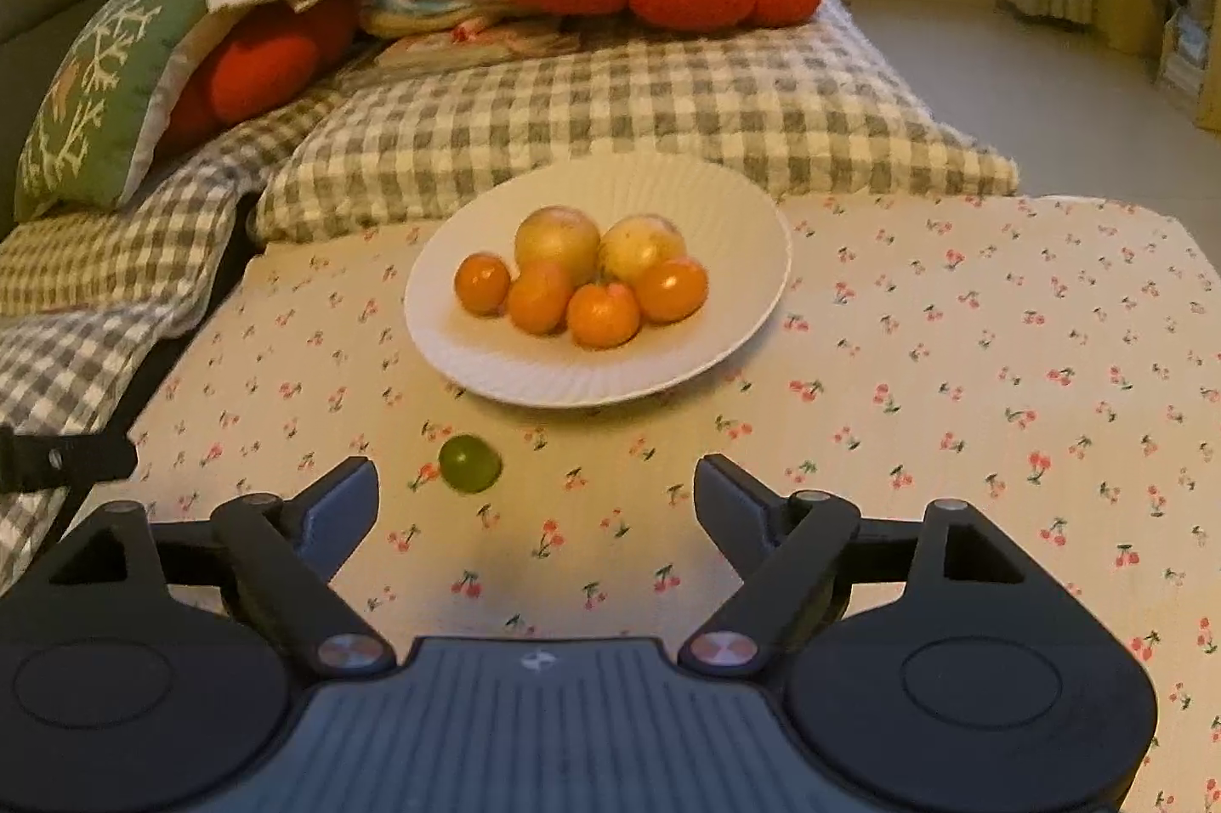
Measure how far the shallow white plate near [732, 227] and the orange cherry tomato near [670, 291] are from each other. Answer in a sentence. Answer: As the crow flies, the shallow white plate near [732, 227] to the orange cherry tomato near [670, 291] is 7.0cm.
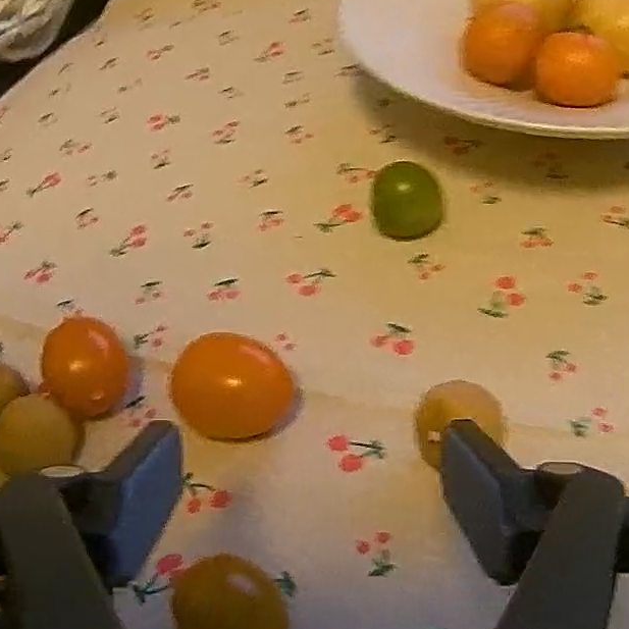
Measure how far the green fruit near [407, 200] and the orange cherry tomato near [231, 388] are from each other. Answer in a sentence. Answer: As the crow flies, the green fruit near [407, 200] to the orange cherry tomato near [231, 388] is 10.2cm.
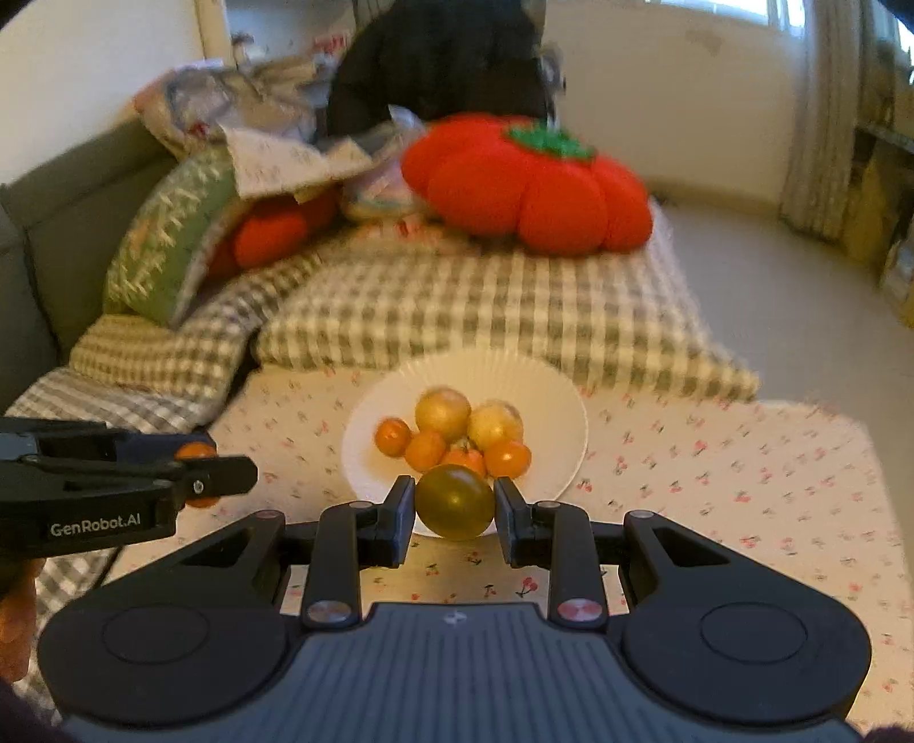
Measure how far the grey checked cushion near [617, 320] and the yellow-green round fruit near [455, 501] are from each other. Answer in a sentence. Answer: As the crow flies, the grey checked cushion near [617, 320] to the yellow-green round fruit near [455, 501] is 35.6cm.
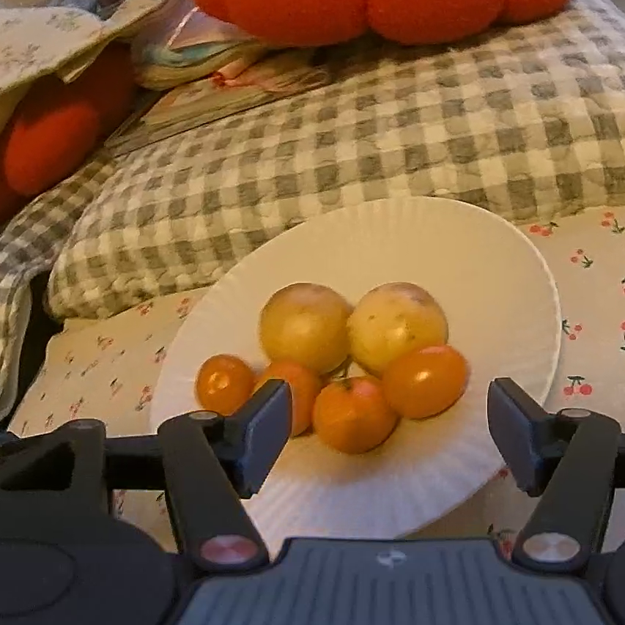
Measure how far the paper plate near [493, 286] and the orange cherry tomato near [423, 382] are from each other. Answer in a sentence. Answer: As the crow flies, the paper plate near [493, 286] to the orange cherry tomato near [423, 382] is 6.6cm.
